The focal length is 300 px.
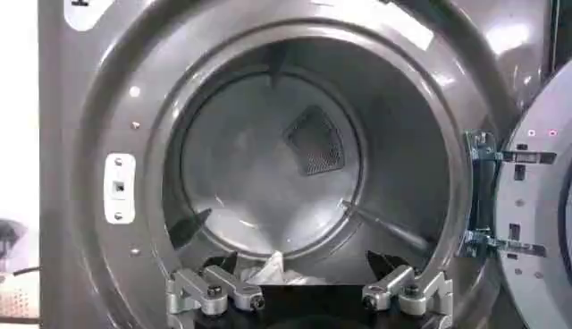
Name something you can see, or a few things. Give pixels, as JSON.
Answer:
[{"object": "clothes", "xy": [273, 269]}]

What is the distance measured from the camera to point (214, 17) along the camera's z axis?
15.9 cm

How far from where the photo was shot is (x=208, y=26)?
0.160 m
